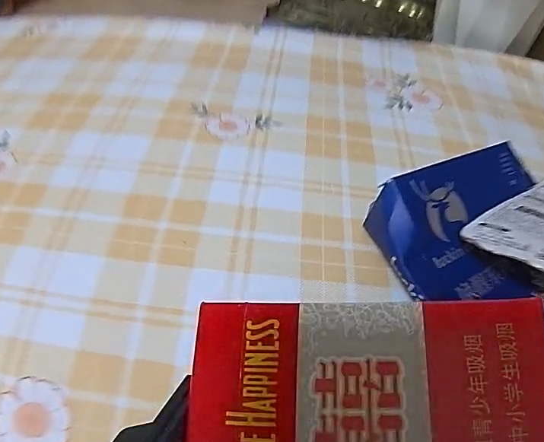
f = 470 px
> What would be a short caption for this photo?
Red and blue packs on a table
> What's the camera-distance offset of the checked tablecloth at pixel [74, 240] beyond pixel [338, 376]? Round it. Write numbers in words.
Six inches.
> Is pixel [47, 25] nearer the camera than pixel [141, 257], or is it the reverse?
Pixel [141, 257].
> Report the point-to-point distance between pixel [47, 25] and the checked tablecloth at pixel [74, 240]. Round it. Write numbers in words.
Twelve inches.
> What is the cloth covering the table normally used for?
protecting and decorating a table
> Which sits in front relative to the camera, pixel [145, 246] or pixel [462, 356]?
Pixel [462, 356].
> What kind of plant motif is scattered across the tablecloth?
pink flowers with leaves
